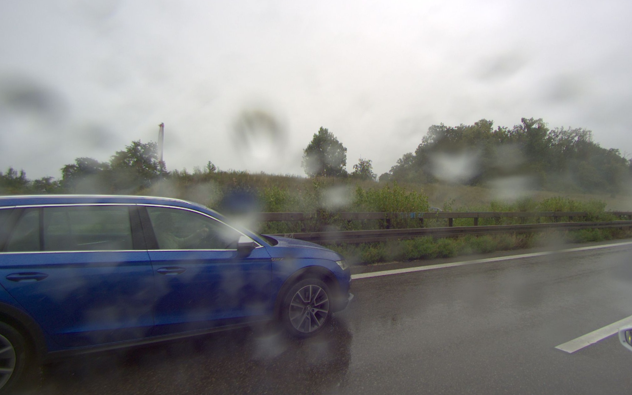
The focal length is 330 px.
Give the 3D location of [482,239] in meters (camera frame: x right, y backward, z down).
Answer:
(5.13, -9.95, 1.24)

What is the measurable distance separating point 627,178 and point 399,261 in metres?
10.7

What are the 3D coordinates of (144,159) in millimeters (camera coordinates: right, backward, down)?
(-34966, -66725, -7425)

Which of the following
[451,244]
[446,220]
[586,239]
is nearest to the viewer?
[451,244]

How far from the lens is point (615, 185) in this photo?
12596mm

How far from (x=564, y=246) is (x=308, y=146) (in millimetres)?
52523

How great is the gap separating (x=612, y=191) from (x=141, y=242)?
16.2 m

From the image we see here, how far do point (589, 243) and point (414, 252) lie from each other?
8.19 meters

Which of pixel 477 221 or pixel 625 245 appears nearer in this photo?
pixel 477 221

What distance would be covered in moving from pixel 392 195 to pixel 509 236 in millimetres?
4763

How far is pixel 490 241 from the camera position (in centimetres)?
1031

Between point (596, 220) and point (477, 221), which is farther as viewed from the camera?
point (596, 220)

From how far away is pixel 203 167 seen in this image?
3736cm

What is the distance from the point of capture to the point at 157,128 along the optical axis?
23.6ft

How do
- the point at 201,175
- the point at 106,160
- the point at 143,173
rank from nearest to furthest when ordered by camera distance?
the point at 201,175 → the point at 106,160 → the point at 143,173

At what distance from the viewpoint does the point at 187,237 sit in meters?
3.05

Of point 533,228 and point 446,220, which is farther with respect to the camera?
point 533,228

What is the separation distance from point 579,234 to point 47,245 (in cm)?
1704

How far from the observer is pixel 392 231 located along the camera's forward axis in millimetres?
8807

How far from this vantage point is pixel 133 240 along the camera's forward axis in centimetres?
355

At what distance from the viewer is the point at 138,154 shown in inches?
2608

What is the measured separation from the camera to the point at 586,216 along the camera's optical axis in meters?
15.0

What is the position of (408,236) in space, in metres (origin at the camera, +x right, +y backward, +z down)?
(2.55, -8.94, 1.03)
